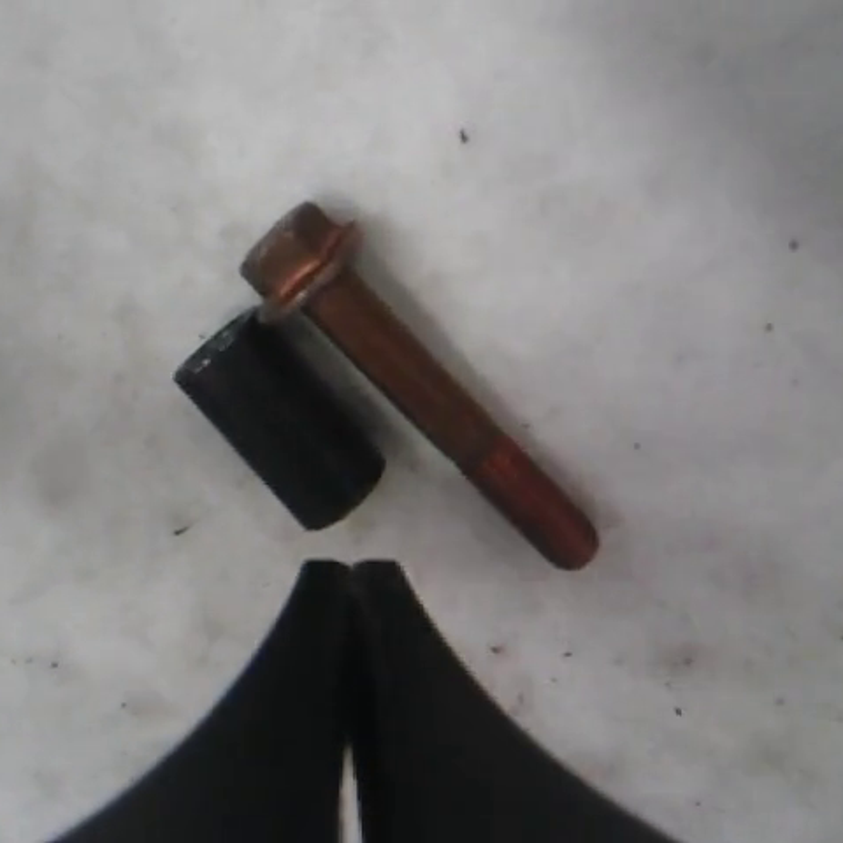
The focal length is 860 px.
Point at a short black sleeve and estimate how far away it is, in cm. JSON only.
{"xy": [283, 422], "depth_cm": 13.6}
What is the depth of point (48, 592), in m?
0.183
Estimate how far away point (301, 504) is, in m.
0.141
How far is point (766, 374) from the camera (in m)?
0.132
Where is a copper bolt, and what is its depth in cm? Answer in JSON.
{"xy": [406, 387], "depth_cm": 13.2}
